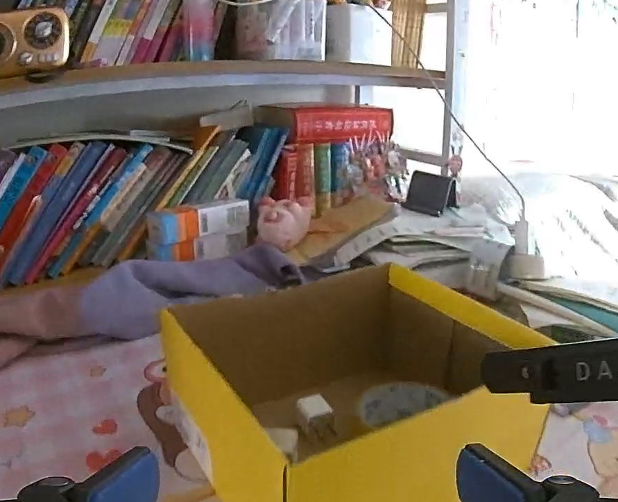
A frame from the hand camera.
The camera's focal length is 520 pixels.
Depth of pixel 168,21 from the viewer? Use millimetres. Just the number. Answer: 689
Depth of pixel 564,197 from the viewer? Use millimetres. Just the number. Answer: 1352
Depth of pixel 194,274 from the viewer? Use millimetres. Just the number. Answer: 694
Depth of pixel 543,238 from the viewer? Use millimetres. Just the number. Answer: 1208
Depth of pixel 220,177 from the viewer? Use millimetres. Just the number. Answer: 799
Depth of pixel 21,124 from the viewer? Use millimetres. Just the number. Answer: 758
